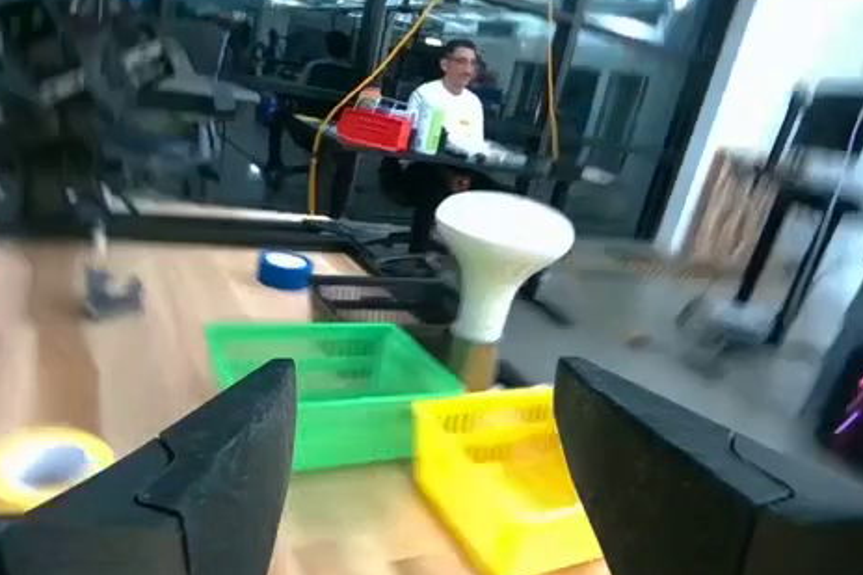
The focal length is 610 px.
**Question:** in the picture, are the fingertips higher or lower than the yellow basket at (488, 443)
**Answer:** higher

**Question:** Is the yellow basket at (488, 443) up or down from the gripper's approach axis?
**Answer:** down

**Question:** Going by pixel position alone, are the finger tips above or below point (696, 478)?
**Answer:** above

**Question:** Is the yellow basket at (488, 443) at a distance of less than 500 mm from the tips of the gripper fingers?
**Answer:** yes

